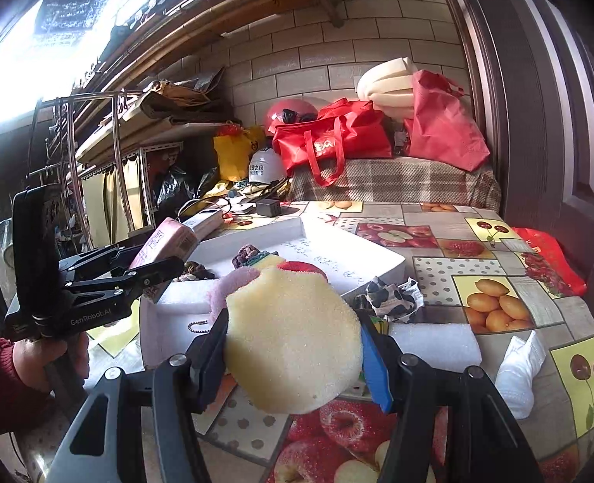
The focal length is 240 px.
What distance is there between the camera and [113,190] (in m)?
1.11

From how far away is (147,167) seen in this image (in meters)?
0.99

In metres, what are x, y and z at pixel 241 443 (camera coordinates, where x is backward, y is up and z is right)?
(-0.122, -0.143, -0.039)

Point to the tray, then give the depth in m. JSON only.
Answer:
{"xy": [351, 256], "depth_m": 0.350}

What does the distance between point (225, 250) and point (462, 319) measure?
37.3 cm

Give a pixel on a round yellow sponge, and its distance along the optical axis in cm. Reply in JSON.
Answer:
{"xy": [293, 341], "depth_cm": 9.6}

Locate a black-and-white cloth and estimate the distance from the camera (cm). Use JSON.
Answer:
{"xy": [394, 297], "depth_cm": 19.8}

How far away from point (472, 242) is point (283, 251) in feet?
1.18

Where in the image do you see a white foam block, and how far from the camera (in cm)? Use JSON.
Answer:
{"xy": [436, 341], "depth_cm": 16.9}

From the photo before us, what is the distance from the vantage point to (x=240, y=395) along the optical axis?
0.534 ft

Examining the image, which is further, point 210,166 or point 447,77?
point 210,166

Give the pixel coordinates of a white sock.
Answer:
(520,376)

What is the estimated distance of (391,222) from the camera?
0.51 m

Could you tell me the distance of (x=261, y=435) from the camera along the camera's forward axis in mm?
129

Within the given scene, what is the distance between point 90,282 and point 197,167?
117.1cm

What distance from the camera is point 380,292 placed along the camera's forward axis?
7.80 inches

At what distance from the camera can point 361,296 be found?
0.733ft

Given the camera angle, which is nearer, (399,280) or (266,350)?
(266,350)

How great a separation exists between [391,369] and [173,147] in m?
1.40

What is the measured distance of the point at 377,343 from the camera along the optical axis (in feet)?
0.28

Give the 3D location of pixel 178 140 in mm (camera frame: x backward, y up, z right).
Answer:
(-1098, 554, -638)

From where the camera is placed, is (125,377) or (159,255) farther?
(159,255)

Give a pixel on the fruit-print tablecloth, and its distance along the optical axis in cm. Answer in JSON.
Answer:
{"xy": [483, 260], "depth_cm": 30.2}
